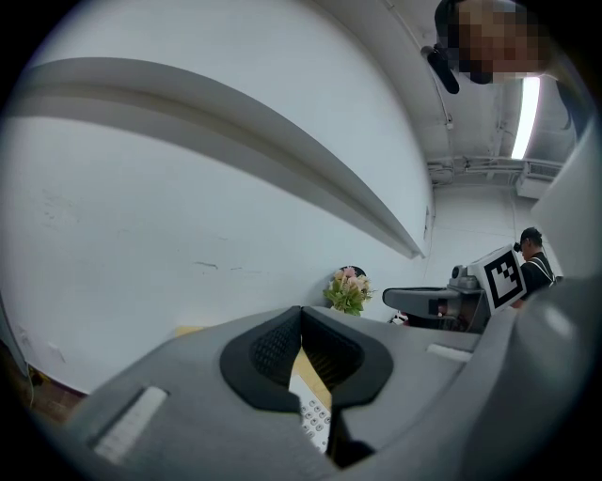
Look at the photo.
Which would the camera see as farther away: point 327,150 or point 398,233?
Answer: point 398,233
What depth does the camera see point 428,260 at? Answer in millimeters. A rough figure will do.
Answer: 2579 millimeters
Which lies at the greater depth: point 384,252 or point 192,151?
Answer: point 384,252
